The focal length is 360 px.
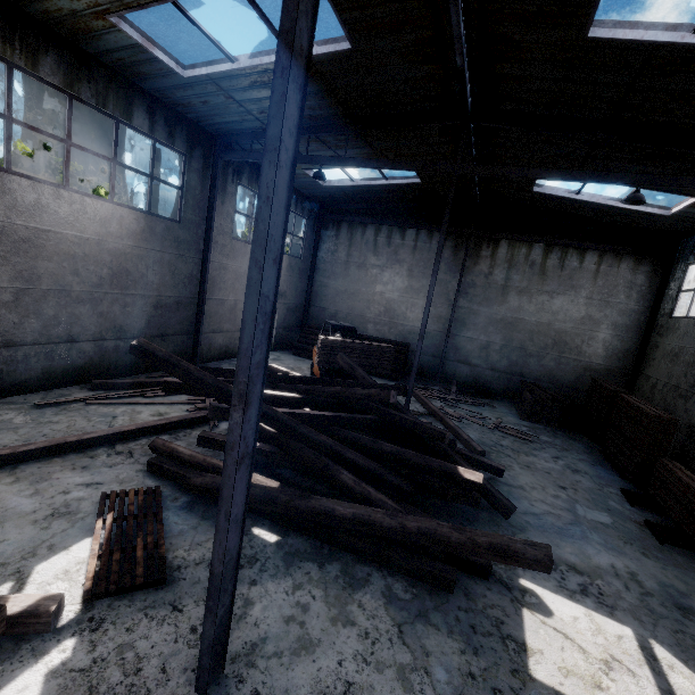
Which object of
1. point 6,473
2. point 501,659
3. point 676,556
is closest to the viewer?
point 501,659

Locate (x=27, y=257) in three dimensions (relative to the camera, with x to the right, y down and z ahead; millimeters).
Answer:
(-7026, -1978, 8170)

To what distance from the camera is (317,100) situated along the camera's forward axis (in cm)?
956

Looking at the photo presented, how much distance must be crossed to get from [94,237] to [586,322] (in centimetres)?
1811

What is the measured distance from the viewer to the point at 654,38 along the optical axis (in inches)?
224

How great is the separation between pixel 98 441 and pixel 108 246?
5478 mm

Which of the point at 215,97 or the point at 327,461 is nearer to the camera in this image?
the point at 327,461

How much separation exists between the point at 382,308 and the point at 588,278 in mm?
9297

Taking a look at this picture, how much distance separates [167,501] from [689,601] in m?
8.25

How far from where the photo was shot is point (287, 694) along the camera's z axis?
3.35 metres

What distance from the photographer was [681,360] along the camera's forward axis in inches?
478

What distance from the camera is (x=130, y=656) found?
345cm

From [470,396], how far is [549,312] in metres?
5.26

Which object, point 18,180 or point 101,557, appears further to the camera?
point 18,180

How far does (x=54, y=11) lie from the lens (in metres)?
7.26

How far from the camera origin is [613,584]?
18.3 ft

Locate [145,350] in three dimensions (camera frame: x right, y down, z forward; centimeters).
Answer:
(-323, 5, 588)

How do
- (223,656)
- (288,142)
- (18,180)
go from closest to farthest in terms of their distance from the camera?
(288,142)
(223,656)
(18,180)

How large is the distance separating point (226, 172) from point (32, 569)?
40.7 feet

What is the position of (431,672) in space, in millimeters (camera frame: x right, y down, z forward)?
(886, 3405, 3758)

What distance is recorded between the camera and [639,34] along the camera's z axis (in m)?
5.75

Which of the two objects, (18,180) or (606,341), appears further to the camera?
(606,341)

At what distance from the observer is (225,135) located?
12.1m
